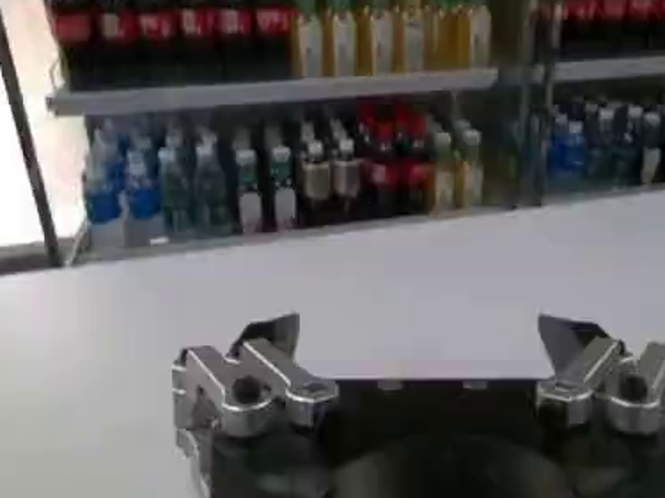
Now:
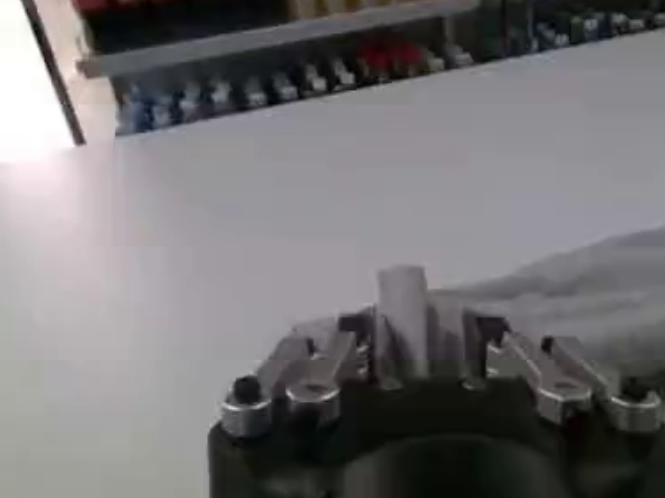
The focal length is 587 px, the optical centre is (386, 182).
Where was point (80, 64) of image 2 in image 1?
[51, 100]
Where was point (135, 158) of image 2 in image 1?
[101, 312]
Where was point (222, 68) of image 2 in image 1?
[210, 114]
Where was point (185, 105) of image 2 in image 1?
[164, 156]
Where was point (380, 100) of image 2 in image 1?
[424, 249]
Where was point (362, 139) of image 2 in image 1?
[410, 324]
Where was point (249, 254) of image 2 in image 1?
out of view
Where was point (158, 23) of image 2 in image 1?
[146, 65]
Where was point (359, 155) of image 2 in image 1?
[410, 358]
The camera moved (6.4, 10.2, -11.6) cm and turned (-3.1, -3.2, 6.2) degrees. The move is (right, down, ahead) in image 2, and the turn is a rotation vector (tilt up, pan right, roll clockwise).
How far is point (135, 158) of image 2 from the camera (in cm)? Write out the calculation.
Match in image 1: (101, 312)
Lens distortion: small
With the camera's turn undone = (101, 312) rotated by (3.1, 3.2, -6.2) degrees = (157, 303)
Shift in y = 303 - 158 = 145 px
Pixels from centre = 303 - 182 = 121 px
Depth = (focal length × move down - pixels from centre × move ahead) / shift = (587 × 10.2 - 121 × (-11.6)) / 145 = (5987.4 - (-1403.6)) / 145 = 7391 / 145 = 51.0 cm
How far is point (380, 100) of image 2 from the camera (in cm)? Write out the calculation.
Match in image 1: (424, 249)
Lens distortion: small
With the camera's turn undone = (424, 249) rotated by (3.1, 3.2, -6.2) degrees = (462, 211)
Shift in y = 211 - 100 = 111 px
Pixels from centre = 211 - 182 = 29 px
Depth = (focal length × move down - pixels from centre × move ahead) / shift = (587 × 10.2 - 29 × (-11.6)) / 111 = (5987.4 - (-336.4)) / 111 = 6323.8 / 111 = 57.0 cm
